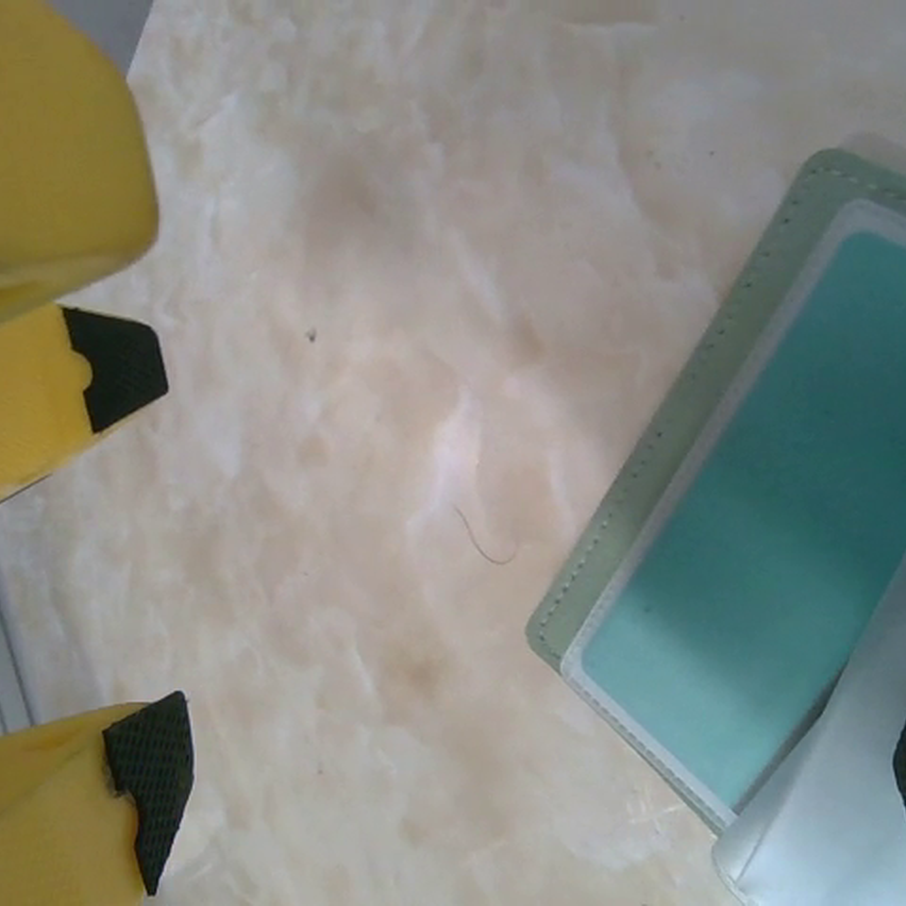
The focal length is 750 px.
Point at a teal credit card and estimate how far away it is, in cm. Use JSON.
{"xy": [714, 646], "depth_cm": 12.1}
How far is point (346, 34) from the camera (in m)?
0.209
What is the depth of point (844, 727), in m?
0.108
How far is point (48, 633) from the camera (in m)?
0.320
